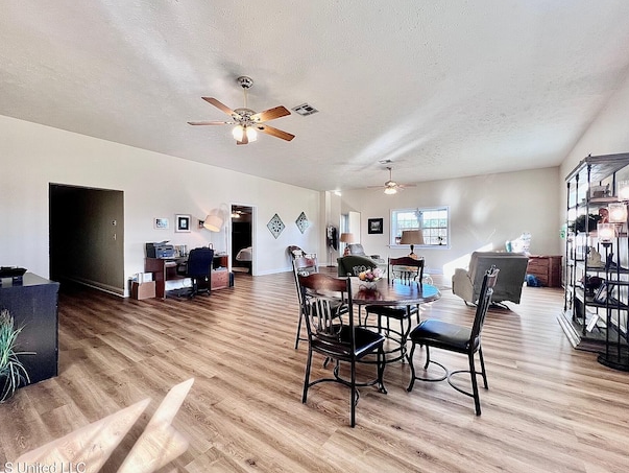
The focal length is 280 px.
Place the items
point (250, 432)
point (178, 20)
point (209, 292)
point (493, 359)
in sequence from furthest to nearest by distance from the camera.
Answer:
point (209, 292), point (493, 359), point (178, 20), point (250, 432)

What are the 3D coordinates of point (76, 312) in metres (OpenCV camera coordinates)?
(-3.76, 1.21, 4.53)

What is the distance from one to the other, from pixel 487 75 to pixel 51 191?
374 inches

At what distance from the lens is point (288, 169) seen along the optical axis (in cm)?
733

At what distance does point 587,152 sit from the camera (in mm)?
4622

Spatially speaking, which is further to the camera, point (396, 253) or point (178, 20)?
point (396, 253)

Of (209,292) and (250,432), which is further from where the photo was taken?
(209,292)

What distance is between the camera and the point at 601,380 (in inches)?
91.2

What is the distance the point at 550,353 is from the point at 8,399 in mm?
4801

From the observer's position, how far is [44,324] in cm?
246

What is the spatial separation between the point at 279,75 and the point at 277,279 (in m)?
5.57

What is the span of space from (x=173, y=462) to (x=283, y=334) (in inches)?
79.0

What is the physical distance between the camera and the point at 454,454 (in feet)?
5.13

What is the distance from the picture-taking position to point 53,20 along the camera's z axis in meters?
2.33

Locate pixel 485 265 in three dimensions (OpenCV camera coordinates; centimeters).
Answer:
(271, 46, 446)

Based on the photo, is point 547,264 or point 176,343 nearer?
point 176,343

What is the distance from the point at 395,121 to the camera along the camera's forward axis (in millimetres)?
4249

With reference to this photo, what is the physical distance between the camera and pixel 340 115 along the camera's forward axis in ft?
13.3

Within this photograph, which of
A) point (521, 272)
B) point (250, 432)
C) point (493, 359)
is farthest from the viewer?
point (521, 272)

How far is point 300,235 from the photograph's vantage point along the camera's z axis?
988cm

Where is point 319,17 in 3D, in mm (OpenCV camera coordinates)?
(43, -1725, 2263)

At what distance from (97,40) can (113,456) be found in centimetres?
321

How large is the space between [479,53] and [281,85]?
201 cm
